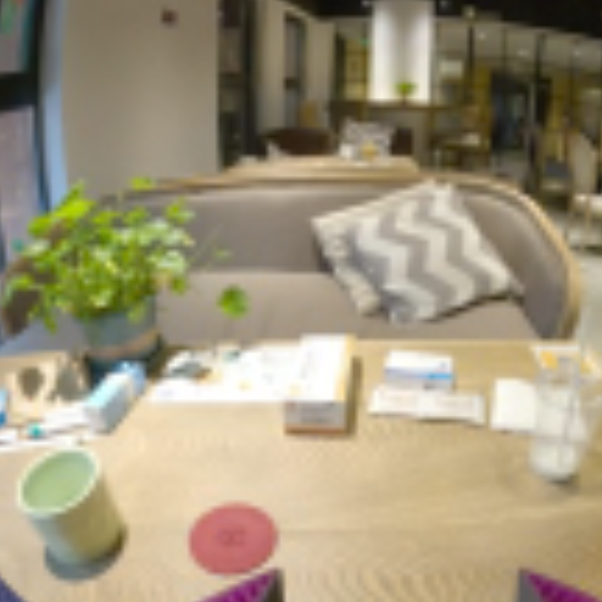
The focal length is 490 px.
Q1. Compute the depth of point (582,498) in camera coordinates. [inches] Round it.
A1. 17 in

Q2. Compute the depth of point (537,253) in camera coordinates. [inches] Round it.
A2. 51 in

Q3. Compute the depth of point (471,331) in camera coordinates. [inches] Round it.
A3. 49 in

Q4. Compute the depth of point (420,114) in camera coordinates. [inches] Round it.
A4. 185 in

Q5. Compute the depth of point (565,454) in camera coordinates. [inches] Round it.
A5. 17 in

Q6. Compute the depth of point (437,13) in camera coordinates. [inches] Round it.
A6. 206 in

